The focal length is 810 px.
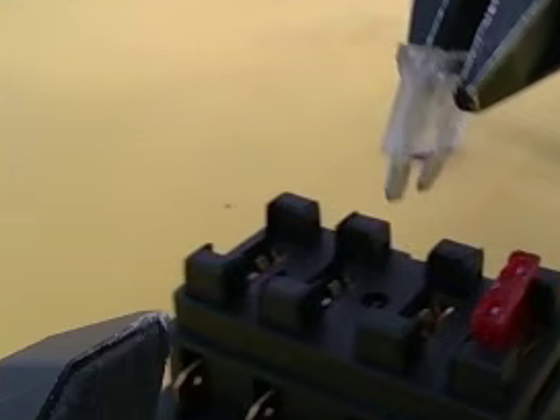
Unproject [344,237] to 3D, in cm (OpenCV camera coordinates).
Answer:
(1.2, 0.5, 14.3)

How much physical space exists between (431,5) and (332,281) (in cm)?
5.3

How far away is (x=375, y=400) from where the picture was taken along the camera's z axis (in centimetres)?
12.2

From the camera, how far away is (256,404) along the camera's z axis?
0.134 meters

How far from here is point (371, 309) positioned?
130 mm

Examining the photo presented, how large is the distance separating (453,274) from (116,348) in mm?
61

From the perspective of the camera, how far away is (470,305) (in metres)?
0.127

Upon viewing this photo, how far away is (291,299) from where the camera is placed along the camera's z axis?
129 mm

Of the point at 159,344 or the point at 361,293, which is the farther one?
the point at 361,293

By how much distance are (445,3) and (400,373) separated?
0.053m

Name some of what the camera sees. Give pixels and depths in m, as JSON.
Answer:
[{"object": "whitish fuse", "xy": [418, 122], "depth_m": 0.116}, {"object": "red fuse", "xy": [505, 297], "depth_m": 0.115}]

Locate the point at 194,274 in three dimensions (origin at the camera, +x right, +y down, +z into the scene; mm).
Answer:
(-14, 11, 139)

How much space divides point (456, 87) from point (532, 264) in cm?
3.0

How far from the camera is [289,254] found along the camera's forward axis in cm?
14.8

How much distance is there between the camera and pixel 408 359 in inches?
4.73

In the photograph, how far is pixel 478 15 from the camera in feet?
0.344
